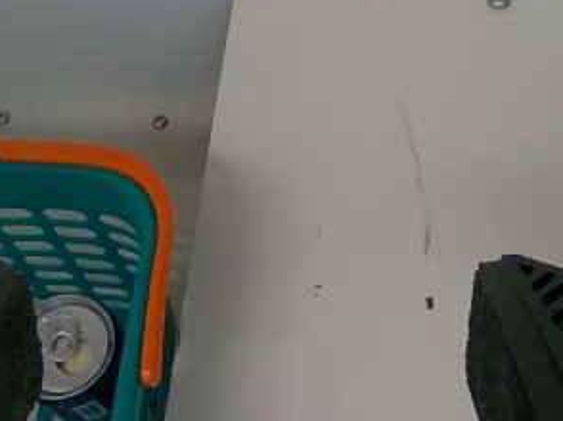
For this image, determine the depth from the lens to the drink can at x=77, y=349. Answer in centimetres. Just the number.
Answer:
37.2
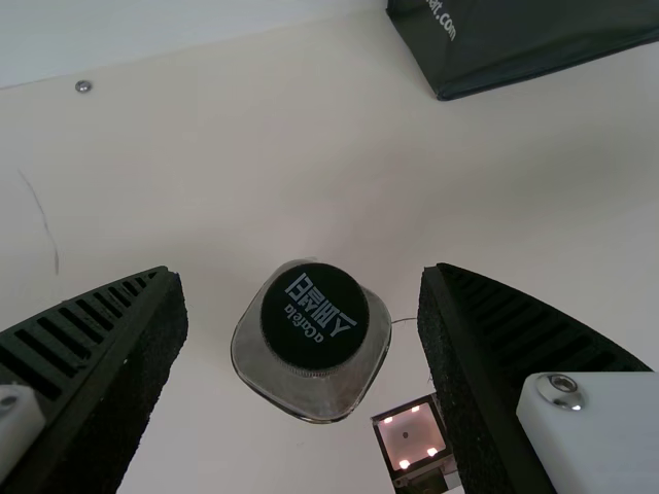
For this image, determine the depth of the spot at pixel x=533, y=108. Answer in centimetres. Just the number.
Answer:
39.2
